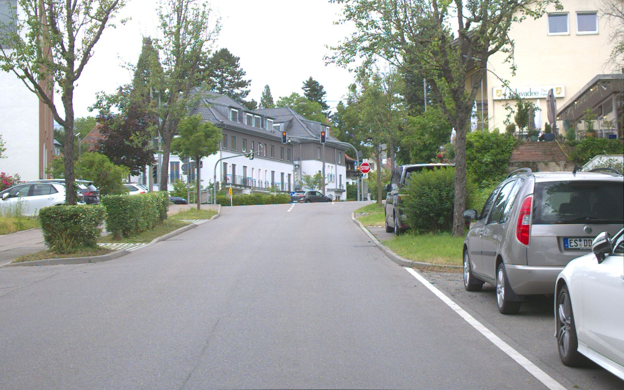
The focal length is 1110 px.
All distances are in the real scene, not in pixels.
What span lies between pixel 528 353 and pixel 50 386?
13.8 feet

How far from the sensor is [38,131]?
176 feet

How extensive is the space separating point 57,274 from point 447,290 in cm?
709

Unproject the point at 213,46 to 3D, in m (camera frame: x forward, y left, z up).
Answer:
(37.80, 3.28, 4.86)

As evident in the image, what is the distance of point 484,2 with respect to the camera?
843 inches

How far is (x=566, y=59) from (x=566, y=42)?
89 centimetres

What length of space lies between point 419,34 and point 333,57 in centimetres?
277

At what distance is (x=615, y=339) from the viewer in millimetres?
7633

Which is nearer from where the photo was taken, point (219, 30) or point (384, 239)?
point (384, 239)

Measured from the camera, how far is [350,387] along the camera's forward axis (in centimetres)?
833

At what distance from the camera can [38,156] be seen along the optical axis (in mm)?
53610

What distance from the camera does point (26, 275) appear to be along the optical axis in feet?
62.9

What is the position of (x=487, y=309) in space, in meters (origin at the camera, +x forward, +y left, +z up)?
(13.28, -2.12, -1.41)

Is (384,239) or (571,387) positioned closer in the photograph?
(571,387)

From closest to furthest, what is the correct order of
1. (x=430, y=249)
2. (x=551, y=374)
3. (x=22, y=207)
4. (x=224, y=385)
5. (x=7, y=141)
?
(x=224, y=385) < (x=551, y=374) < (x=430, y=249) < (x=22, y=207) < (x=7, y=141)

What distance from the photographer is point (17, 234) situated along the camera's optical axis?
3333cm

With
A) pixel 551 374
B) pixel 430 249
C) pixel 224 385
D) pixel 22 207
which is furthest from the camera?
pixel 22 207

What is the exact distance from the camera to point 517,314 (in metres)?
12.4

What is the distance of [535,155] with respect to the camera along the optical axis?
1629 inches

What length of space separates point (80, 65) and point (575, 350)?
15557 millimetres

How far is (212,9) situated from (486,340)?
28.4 metres

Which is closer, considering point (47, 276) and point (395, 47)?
point (47, 276)

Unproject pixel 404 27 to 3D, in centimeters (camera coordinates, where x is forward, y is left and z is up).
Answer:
(2309, -195, 337)
